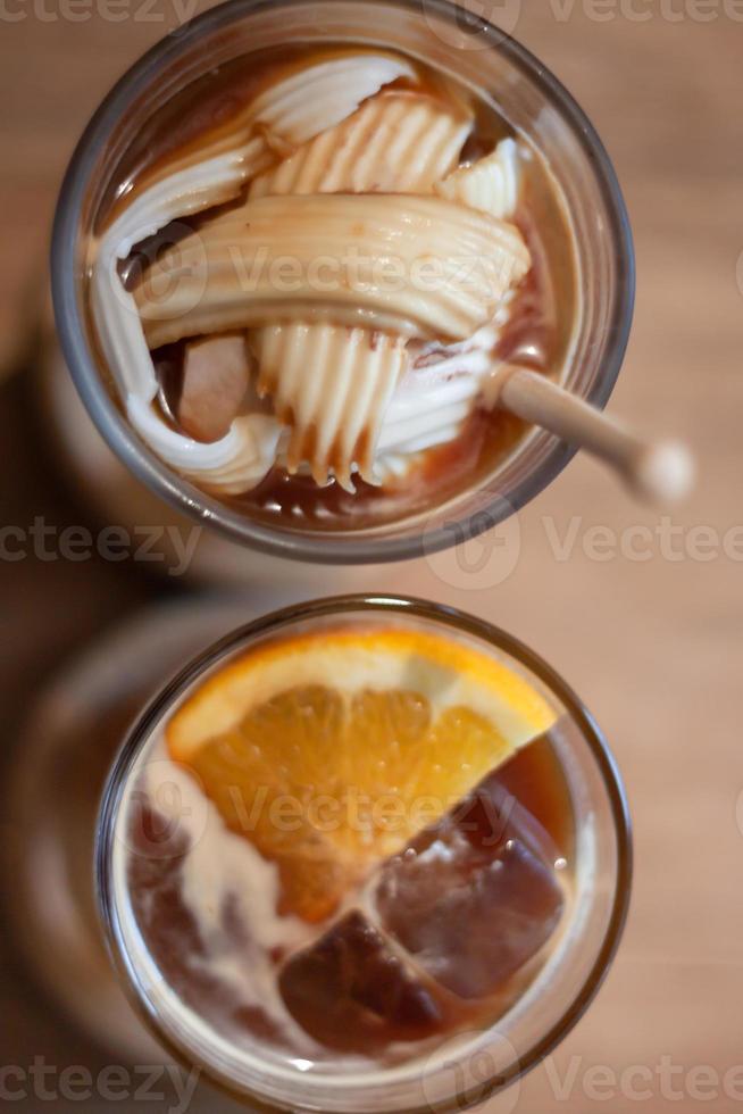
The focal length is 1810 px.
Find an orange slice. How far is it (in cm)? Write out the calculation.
Pixel: (350, 747)
Edges: (203, 788), (537, 692)
Size in pixels = √((537 − 203)² + (788 − 692)²) = 348 px
Real size ≈ 5.0 cm
Depth = focal length × real size ÷ size in pixels = 1810 × 5.0 ÷ 348 = 26.0 cm
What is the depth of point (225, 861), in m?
0.255
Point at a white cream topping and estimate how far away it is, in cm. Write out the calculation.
Pixel: (331, 391)
Edges: (242, 490), (402, 64)
Size in pixels = √((402 − 242)² + (490 − 64)²) = 455 px
Real size ≈ 6.1 cm
Depth = focal length × real size ÷ size in pixels = 1810 × 6.1 ÷ 455 = 24.3 cm
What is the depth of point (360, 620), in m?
0.258
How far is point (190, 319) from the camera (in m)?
0.237
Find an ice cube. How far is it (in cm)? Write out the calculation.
Pixel: (474, 894)
Edges: (437, 980), (512, 798)
Size in pixels = √((512 − 437)² + (980 − 798)²) = 197 px
Real size ≈ 2.9 cm
Depth = focal length × real size ÷ size in pixels = 1810 × 2.9 ÷ 197 = 26.6 cm
